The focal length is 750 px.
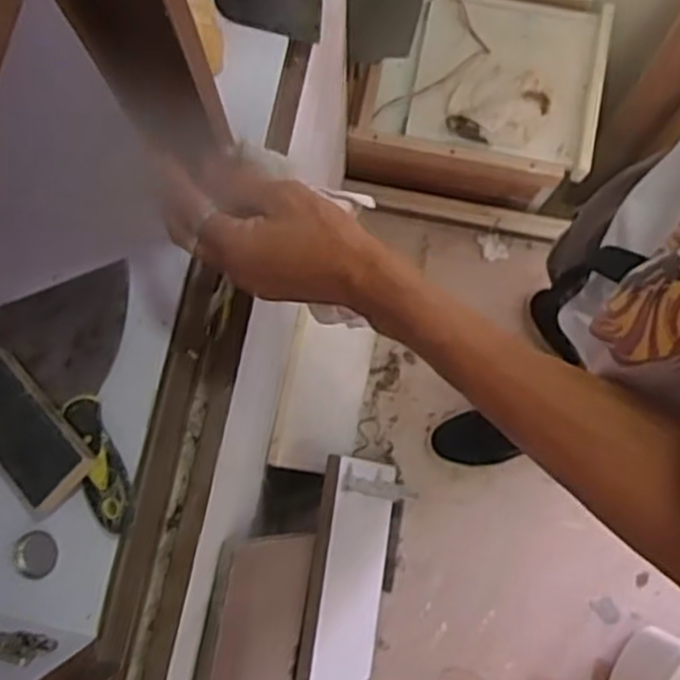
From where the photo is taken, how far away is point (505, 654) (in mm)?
1286

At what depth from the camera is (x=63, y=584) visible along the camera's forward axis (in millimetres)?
580

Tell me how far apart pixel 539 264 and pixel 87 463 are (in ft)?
3.33

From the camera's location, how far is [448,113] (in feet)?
4.18

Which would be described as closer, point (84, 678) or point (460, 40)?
point (84, 678)

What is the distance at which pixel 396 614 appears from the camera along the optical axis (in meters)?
1.29

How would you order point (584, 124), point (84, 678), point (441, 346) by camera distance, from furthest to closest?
1. point (584, 124)
2. point (84, 678)
3. point (441, 346)

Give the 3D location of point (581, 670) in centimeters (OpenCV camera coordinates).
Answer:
(40.0, 54.7, 128.0)

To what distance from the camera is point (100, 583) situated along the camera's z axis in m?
0.59

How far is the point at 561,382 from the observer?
16.08 inches

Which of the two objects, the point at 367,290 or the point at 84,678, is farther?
the point at 84,678

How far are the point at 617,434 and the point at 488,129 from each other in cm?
97.7

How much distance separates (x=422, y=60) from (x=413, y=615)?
950 mm

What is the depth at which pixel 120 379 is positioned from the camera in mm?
600

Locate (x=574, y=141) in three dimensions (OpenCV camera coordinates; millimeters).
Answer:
(396, -336, 1267)

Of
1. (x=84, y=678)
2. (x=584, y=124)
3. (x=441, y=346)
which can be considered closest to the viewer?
(x=441, y=346)

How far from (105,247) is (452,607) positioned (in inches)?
36.84

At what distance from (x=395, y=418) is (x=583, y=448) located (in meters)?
0.96

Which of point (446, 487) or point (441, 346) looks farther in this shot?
point (446, 487)

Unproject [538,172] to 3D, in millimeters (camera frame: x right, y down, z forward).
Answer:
(340, -287, 1283)

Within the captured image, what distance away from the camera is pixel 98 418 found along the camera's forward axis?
1.934 feet

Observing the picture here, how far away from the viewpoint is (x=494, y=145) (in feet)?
4.17
